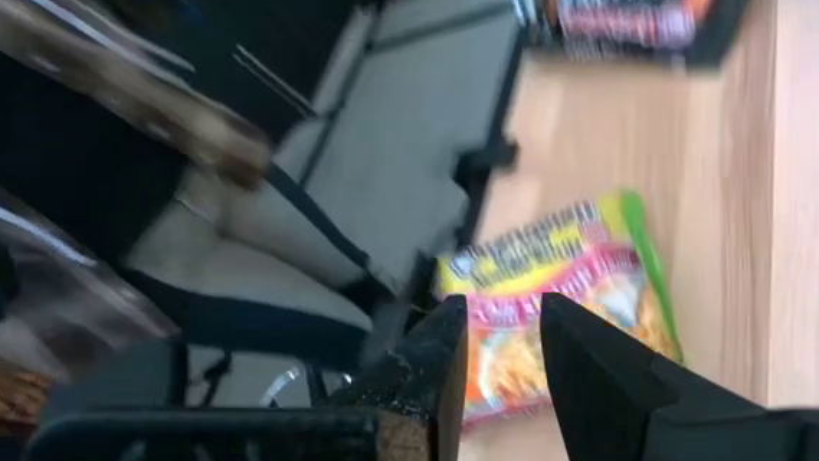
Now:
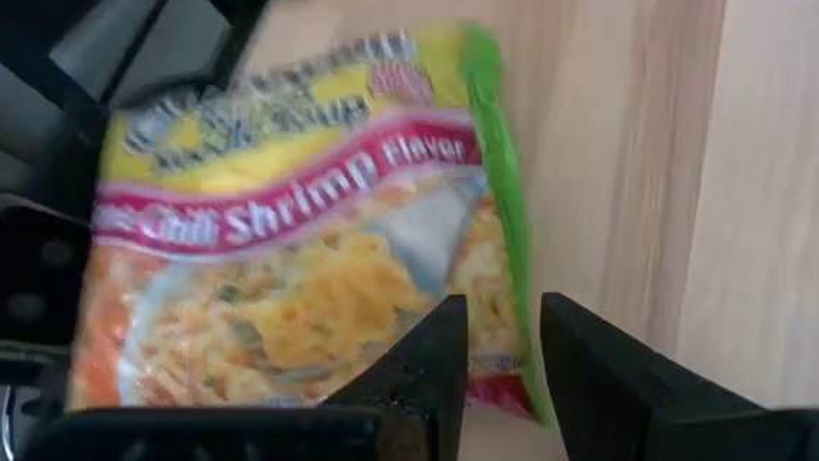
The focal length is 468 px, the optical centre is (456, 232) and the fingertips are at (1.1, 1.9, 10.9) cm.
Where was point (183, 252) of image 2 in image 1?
[503, 326]
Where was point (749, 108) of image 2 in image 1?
[795, 213]
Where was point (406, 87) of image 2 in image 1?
[598, 233]
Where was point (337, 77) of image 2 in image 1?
[561, 231]
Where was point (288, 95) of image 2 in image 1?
[538, 243]
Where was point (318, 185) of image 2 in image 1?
[566, 288]
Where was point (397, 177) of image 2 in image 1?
[604, 280]
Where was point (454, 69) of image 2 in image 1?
[620, 219]
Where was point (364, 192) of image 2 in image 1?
[588, 288]
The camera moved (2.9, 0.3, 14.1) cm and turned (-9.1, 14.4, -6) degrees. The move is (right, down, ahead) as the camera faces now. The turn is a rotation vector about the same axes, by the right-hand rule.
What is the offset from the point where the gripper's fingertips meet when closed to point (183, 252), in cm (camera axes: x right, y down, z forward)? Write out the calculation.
In image 1: (503, 326)
Lens distortion: small
Corrected for the turn = (503, 326) rotated by (9.1, -14.4, 6) degrees = (379, 249)
Shift in x = 379 − 183 = 196 px
Pixels from centre = 379 − 456 = -77 px
Depth = (focal length × move right − pixels from centre × move ahead) / shift = (468 × 2.9 − (-77) × 14.1) / 196 = (1357.2 − (-1085.7)) / 196 = 2442.9 / 196 = 12.5 cm
Right of the camera = (x − centre x) × depth / focal length = (183 − 456) × 12.5 / 468 = -7.3 cm
Down from the camera = (y − centre y) × depth / focal length = (252 − 232) × 12.5 / 468 = 0.5 cm
Offset = (right, down, depth) − fingertips = (-7.3, 0.5, 12.5) − (1.1, 1.9, 10.9) = (-8.4, -1.4, 1.6) cm
Between the fingers? no
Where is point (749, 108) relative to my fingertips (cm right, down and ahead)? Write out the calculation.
In image 1: (795, 213)
Lens distortion: small
Corrected for the turn = (795, 213) rotated by (9.1, -14.4, 6) degrees = (647, 171)
Shift in x = 647 − 749 = -102 px
Pixels from centre = 647 − 456 = 191 px
Depth = (focal length × move right − pixels from centre × move ahead) / shift = (468 × 2.9 − 191 × 14.1) / (-102) = (1357.2 − 2693.1) / (-102) = -1335.9 / (-102) = 13.1 cm
Right of the camera = (x − centre x) × depth / focal length = (749 − 456) × 13.1 / 468 = 8.2 cm
Down from the camera = (y − centre y) × depth / focal length = (108 − 232) × 13.1 / 468 = -3.5 cm
Offset = (right, down, depth) − fingertips = (8.2, -3.5, 13.1) − (1.1, 1.9, 10.9) = (7.1, -5.4, 2.2) cm
Between the fingers? no
